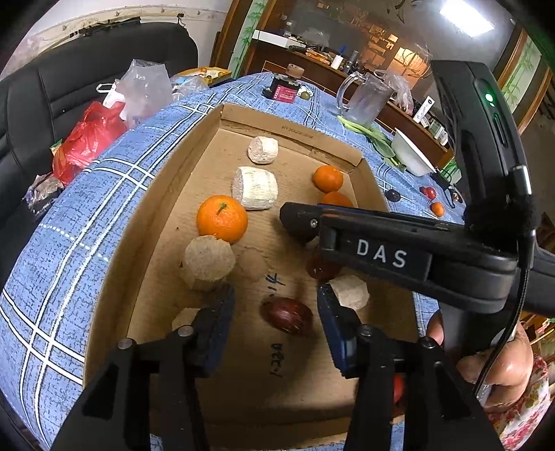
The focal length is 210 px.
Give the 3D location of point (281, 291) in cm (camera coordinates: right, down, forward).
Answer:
(0.3, 4.6, 14.7)

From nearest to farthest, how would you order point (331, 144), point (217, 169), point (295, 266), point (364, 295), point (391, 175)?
point (364, 295), point (295, 266), point (217, 169), point (331, 144), point (391, 175)

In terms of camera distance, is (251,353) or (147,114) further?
(147,114)

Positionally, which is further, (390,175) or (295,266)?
(390,175)

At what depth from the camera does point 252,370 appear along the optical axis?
0.107 meters

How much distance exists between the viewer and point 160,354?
0.207 feet

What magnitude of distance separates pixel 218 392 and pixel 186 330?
0.057 metres

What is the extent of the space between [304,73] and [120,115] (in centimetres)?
86.4

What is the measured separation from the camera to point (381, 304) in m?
0.168

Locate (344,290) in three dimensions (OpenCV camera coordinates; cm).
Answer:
(4.5, 4.4, 13.5)

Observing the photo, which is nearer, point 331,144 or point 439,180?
point 331,144

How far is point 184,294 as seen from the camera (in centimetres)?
12.1

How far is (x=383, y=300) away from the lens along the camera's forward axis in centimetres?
16.8

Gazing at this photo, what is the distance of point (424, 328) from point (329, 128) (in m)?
0.381

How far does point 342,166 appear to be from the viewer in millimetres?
286

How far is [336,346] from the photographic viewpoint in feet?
0.245

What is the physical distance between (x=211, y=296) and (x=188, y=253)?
33 mm

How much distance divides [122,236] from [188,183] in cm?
9.7

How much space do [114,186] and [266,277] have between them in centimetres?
14.4

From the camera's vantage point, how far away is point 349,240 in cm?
7.4

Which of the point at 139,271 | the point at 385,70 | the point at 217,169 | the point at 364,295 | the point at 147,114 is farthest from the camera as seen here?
the point at 385,70

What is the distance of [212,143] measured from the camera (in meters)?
0.225

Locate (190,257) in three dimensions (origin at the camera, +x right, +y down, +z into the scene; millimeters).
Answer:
(-49, 18, 113)
